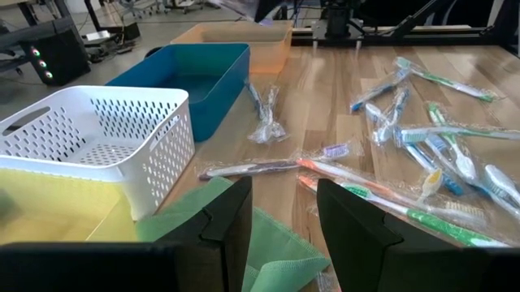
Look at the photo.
Right now, the green cloth at (286,262) is 109 millimeters from the gripper tips.
The side-to-side move that centers the gripper on the white basket at (110,135) is 237 millimeters left.
Along the tool axis, the white basket at (110,135) sits beyond the tool tip by 277 millimeters.
